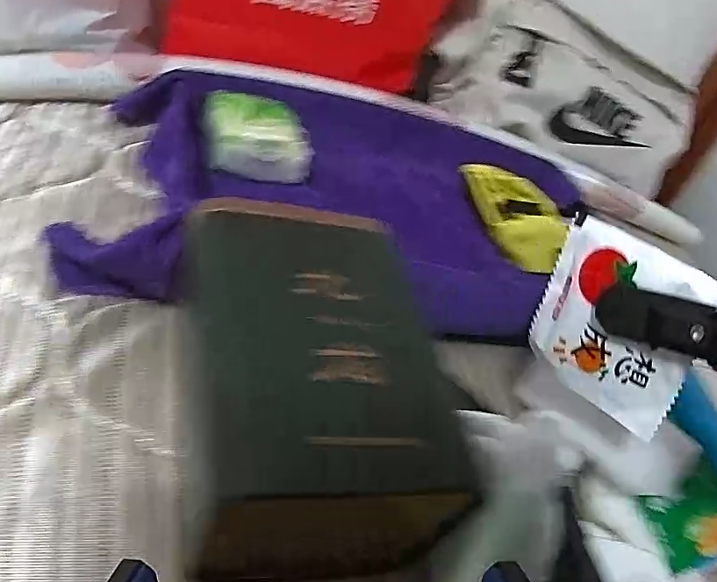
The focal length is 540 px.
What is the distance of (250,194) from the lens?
30.4 centimetres

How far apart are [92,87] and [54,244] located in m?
0.198

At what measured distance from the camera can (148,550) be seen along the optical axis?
14.6 cm

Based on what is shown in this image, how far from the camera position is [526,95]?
0.489 metres

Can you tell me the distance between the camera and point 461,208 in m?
0.388

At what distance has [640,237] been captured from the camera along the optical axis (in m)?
0.562

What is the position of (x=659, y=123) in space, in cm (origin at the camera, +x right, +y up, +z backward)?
(34.6, 21.7, -54.2)

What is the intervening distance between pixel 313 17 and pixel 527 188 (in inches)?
8.95

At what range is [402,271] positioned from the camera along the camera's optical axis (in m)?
0.196

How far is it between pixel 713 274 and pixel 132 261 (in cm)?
79.6

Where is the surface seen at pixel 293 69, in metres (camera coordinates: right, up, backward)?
(-0.053, 0.202, -0.453)

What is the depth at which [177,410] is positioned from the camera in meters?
0.190

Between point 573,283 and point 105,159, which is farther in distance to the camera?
point 105,159

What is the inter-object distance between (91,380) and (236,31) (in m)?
0.348

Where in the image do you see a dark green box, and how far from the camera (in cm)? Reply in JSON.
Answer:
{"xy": [313, 390], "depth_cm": 13.6}

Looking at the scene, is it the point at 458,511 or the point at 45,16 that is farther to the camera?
the point at 45,16

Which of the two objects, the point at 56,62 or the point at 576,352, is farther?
the point at 56,62

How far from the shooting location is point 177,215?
20.2 centimetres
